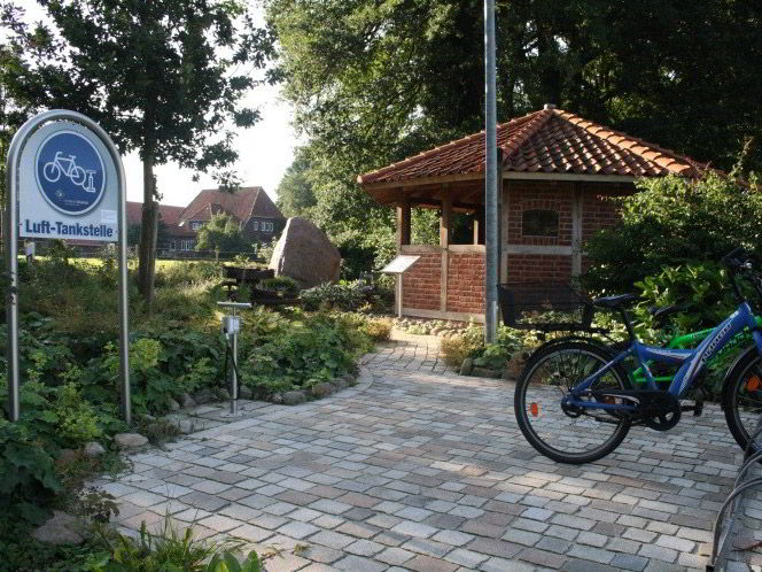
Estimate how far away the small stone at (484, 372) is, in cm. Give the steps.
Edge pixels: (471, 370), (501, 374)
Actual size ≈ 36.6 cm
Apparent size = √((501 − 471)² + (374 − 370)²) = 30 px
Focal length ≈ 700 px
Distance from the camera = focal length × actual size / apparent size = 700 × 36.6 / 30 = 854.0 cm
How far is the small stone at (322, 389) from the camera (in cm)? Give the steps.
Edge pixels: (311, 393), (335, 386)
Actual size ≈ 24.5 cm
Apparent size = √((335 − 311)² + (393 − 386)²) = 25 px
Distance from the camera = focal length × actual size / apparent size = 700 × 24.5 / 25 = 686.0 cm
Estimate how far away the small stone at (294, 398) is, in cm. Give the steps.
Edge pixels: (282, 399), (306, 396)
Actual size ≈ 22.5 cm
Apparent size = √((306 − 282)² + (399 − 396)²) = 24 px
Distance from the camera = focal length × actual size / apparent size = 700 × 22.5 / 24 = 656.2 cm
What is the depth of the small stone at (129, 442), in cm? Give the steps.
Edge pixels: (114, 441), (148, 441)
Actual size ≈ 23.9 cm
Apparent size = 148 − 114 = 34 px
Distance from the camera = focal length × actual size / apparent size = 700 × 23.9 / 34 = 492.1 cm
